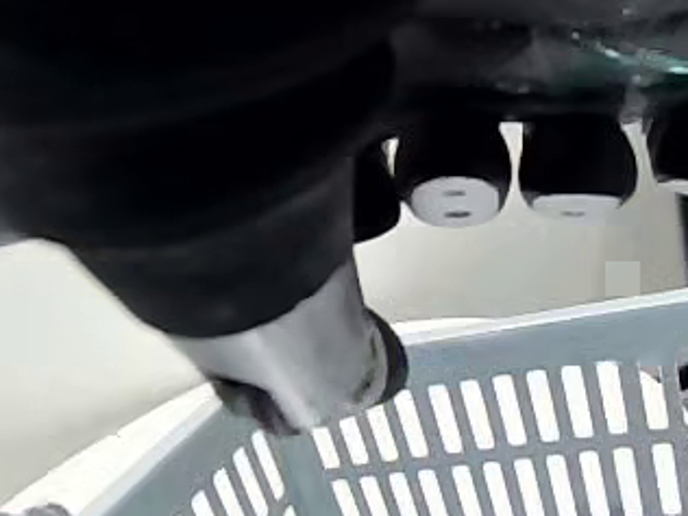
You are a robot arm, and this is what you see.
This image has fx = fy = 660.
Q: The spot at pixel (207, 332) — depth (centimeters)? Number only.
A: 7.8
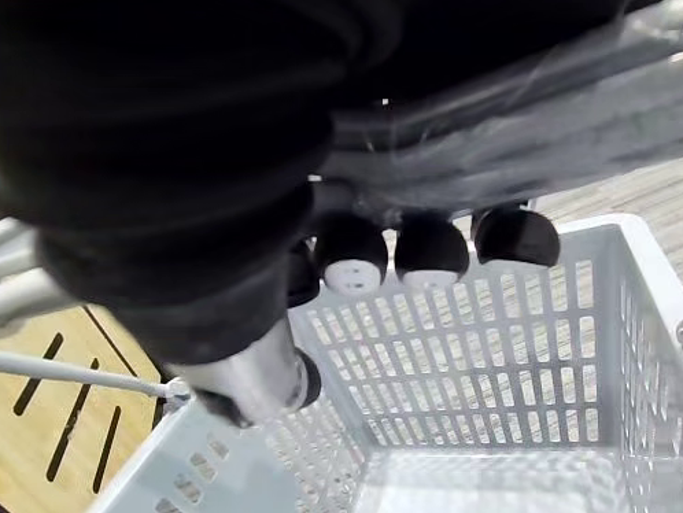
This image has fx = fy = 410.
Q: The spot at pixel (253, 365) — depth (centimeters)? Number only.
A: 8.2
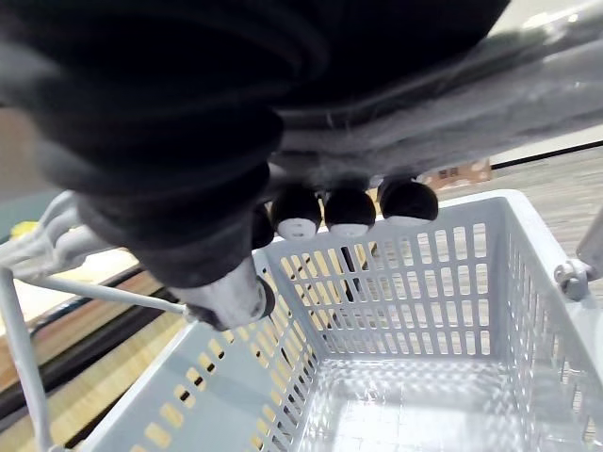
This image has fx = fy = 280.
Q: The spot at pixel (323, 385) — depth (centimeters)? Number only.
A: 36.8
